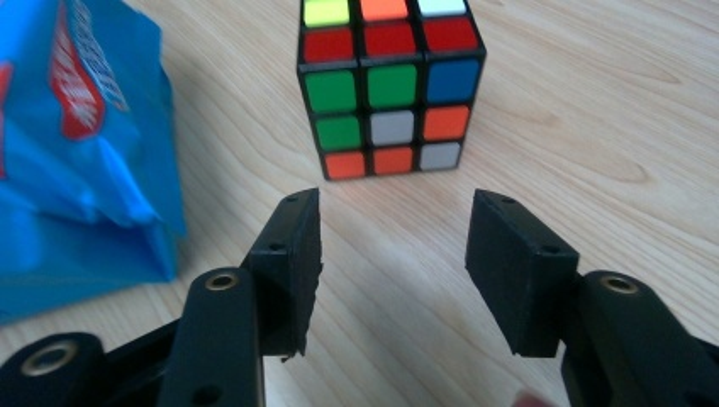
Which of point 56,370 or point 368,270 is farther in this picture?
point 368,270

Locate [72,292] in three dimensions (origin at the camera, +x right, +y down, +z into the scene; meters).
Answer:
(-0.093, 0.029, 0.119)

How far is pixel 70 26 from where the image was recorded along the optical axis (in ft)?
0.37

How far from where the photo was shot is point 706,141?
15.2 centimetres

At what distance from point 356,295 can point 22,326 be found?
0.385 feet

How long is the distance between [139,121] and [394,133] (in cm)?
8.3

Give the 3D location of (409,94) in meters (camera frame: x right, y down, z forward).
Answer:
(0.016, -0.035, 0.115)

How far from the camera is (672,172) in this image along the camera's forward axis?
0.14m

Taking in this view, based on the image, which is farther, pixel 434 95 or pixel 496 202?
pixel 434 95

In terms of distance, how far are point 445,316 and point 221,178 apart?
10.5 cm

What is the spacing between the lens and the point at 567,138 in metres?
0.16

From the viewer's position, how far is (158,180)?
108mm

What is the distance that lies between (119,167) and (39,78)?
0.090 ft

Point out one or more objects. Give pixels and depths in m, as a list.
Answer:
- puzzle cube (385, 83): 0.112 m

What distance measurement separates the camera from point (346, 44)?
0.358 feet

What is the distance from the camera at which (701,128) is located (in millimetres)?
156

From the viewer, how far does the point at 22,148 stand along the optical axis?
3.13 inches

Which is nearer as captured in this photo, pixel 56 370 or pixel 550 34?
pixel 56 370
